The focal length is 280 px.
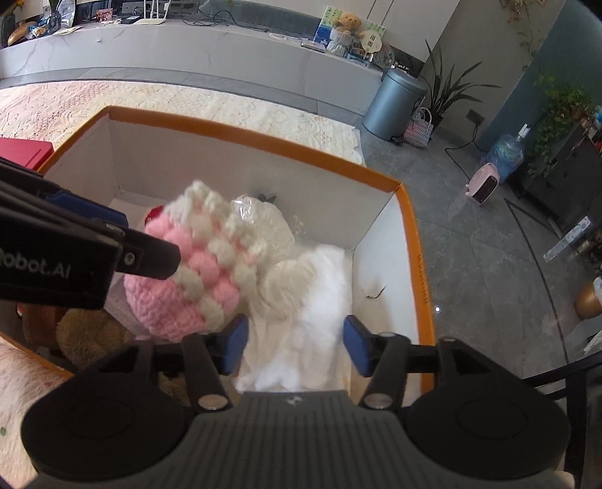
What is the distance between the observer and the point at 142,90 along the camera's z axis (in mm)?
413

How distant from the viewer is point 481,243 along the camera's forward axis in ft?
3.939

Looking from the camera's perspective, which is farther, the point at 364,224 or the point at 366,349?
the point at 364,224

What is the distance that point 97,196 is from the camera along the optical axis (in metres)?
0.229

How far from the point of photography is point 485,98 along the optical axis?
149.9 cm

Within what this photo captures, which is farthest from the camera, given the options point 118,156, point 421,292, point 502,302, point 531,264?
point 531,264

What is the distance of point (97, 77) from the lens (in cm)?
113.6

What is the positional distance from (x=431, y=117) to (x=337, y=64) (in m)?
0.658

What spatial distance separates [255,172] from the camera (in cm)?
24.3

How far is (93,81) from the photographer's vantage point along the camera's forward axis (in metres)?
0.399

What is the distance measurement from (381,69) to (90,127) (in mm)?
1722

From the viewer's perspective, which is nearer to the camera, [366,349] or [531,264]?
[366,349]

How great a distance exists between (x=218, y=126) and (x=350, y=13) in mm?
1677

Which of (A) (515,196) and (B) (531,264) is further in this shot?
(A) (515,196)

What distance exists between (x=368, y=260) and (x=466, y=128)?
214.9cm

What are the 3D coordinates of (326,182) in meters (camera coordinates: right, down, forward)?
(0.025, -0.063, 0.245)

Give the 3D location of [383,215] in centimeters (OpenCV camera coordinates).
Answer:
(8.3, -3.7, 26.4)

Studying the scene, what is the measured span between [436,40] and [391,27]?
313 millimetres

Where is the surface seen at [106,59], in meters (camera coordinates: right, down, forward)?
(-1.209, -1.229, 1.149)

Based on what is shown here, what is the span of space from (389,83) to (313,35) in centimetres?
61.4

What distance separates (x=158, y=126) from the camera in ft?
0.671

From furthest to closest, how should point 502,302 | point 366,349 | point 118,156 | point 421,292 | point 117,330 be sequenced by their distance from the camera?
point 502,302 → point 118,156 → point 421,292 → point 117,330 → point 366,349

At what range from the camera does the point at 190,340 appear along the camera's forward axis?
0.086 meters
